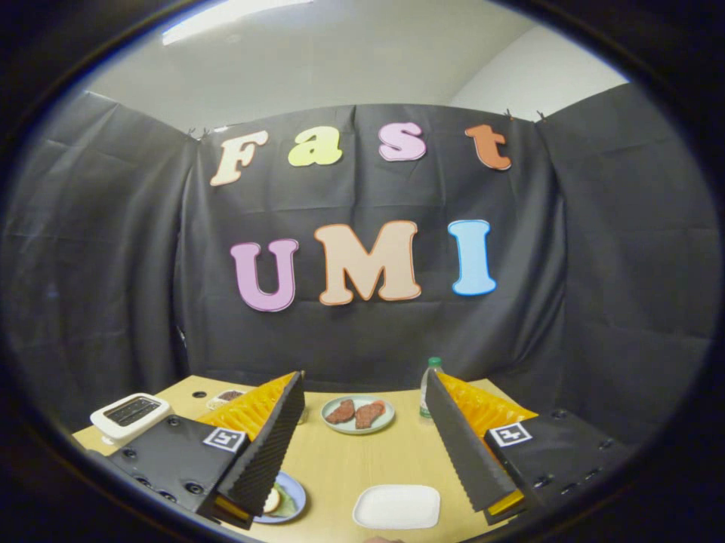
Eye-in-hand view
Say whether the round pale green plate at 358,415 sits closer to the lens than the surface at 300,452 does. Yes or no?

no

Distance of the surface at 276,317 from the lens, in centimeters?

88.0 centimeters, roughly.

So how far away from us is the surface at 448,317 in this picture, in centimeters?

84.1 centimeters or so.

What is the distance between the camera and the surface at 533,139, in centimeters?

83.7 centimeters, roughly.

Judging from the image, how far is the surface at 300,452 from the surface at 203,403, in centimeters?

Just about 38.4 centimeters.

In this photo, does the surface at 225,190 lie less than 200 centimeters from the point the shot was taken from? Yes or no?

yes

